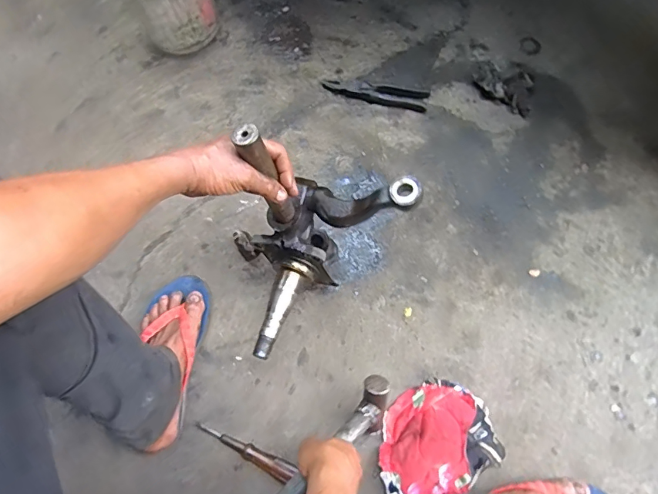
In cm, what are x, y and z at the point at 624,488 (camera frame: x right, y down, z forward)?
(42.6, 34.8, 65.1)

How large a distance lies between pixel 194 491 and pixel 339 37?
2.984 feet

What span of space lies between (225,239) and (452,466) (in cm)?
51.4

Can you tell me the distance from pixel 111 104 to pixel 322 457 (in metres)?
0.814

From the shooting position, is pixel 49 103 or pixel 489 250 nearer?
pixel 489 250

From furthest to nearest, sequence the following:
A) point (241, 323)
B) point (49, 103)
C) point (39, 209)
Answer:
point (49, 103) > point (241, 323) > point (39, 209)

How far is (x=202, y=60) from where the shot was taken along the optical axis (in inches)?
38.16

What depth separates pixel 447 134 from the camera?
90.5 cm

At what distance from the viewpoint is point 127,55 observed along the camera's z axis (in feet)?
3.219

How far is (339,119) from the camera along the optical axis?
91.5 cm

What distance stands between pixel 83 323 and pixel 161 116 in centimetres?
58.0

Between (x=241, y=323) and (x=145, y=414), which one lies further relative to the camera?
(x=241, y=323)

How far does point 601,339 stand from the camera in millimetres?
740

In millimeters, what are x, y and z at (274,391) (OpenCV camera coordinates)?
(-87, 228, 710)

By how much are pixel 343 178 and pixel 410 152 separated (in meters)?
0.142

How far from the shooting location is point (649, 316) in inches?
29.66

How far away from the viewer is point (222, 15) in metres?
1.016

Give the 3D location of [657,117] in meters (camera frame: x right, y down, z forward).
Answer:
(0.645, -0.253, 0.904)

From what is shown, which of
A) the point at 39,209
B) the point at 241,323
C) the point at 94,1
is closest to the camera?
the point at 39,209

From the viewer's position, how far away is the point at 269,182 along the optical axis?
517 millimetres

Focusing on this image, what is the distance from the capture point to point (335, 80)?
0.957 meters

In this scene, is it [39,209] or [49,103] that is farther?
[49,103]

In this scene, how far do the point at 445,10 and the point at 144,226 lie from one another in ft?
2.589
